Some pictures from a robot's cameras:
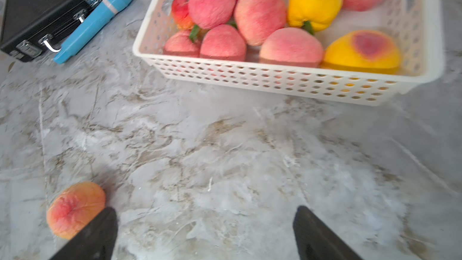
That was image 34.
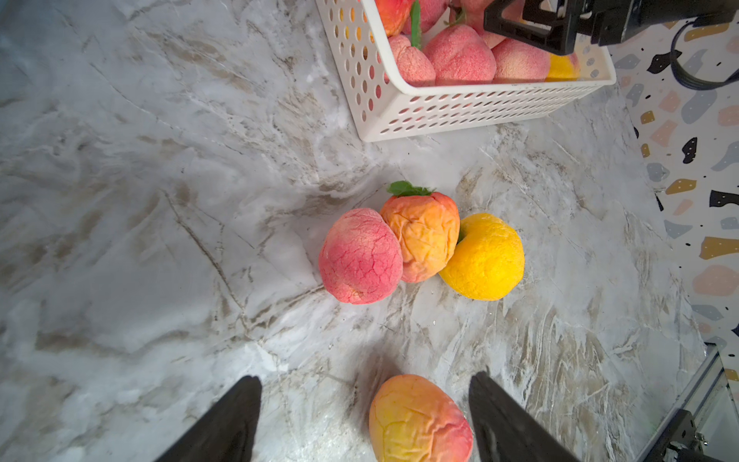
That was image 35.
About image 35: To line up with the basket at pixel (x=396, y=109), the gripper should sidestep right.
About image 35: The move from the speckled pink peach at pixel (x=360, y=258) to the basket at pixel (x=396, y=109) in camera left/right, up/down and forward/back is 0.03 m right, 0.10 m up and 0.03 m forward.
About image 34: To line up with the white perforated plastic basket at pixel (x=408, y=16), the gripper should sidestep right.
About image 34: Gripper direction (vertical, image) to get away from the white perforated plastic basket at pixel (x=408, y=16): down.
